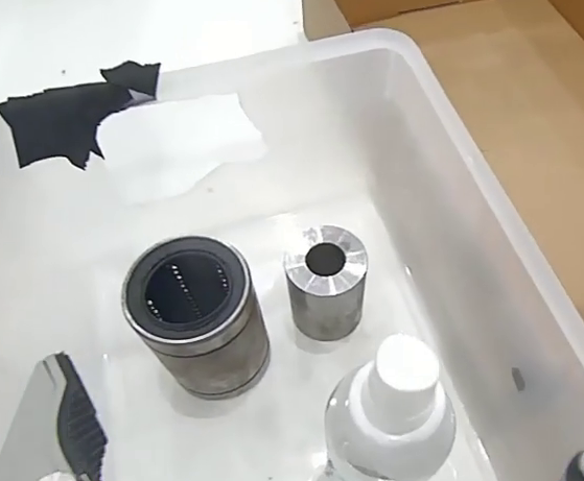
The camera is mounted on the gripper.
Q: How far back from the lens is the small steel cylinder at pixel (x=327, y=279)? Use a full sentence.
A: From the look of it, the small steel cylinder at pixel (x=327, y=279) is 21.6 cm from the camera.
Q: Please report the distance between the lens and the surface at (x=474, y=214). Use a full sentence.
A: The surface at (x=474, y=214) lies at roughly 19.1 cm from the camera.
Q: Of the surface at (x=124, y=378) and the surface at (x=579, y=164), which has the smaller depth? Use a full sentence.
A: In the comparison between the surface at (x=124, y=378) and the surface at (x=579, y=164), the closer to the camera is the surface at (x=124, y=378).
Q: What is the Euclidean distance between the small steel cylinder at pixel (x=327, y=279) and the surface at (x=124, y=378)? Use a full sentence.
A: The 3D distance between the small steel cylinder at pixel (x=327, y=279) and the surface at (x=124, y=378) comes to 11.6 cm.
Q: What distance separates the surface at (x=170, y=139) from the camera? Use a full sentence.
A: The surface at (x=170, y=139) lies at roughly 24.3 cm from the camera.
